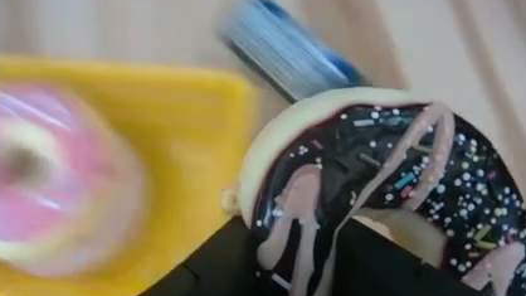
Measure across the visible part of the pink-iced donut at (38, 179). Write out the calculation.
Physical size ≈ 7.6 cm
Edge pixels: (8, 261), (65, 94)
Size in the image = sqrt((65 - 8)^2 + (261 - 94)^2) = 176 px
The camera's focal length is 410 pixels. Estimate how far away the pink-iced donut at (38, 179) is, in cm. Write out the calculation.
Distance from the camera = focal length * physical size / size in the image = 410 * 7.6 / 176 = 17.7 cm
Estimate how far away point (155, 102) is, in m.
0.20
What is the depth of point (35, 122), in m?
0.18
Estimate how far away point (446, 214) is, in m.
0.09
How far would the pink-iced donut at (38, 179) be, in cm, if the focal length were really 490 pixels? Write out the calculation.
Distance from the camera = focal length * physical size / size in the image = 490 * 7.6 / 176 = 21.2 cm
